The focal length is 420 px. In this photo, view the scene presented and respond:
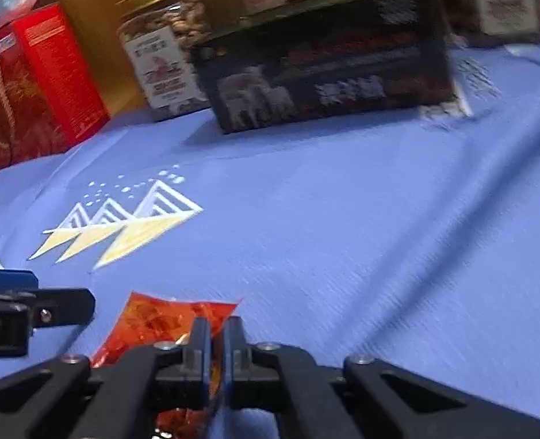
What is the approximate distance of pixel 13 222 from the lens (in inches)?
13.79

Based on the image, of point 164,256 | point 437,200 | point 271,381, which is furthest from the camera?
point 164,256

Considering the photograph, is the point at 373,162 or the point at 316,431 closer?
the point at 316,431

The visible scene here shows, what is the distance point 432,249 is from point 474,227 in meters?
0.023

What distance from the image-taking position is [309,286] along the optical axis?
0.578ft

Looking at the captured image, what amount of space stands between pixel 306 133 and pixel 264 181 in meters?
0.073

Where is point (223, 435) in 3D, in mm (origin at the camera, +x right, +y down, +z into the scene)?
(-12, 66, 119)

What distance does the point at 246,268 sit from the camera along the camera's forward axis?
0.653ft

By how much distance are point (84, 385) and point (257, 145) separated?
0.869 ft

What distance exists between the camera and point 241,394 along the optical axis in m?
0.090

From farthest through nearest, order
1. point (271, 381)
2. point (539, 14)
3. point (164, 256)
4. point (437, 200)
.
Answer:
point (539, 14) > point (164, 256) > point (437, 200) > point (271, 381)

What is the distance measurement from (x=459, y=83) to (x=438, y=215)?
0.177m

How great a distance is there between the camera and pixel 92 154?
0.431 meters

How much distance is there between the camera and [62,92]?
0.498 meters

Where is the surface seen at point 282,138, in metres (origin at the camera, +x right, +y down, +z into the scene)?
(0.010, -0.060, 0.318)

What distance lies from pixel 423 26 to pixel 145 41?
30.6cm

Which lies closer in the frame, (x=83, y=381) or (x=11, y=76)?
(x=83, y=381)

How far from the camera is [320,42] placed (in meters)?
0.288

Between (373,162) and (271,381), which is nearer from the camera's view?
(271,381)

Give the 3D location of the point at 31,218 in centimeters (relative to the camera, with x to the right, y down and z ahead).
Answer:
(-20.5, -0.1, 32.9)

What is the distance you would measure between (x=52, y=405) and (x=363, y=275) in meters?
0.132

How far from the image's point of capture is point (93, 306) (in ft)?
0.657

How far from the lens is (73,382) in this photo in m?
0.073
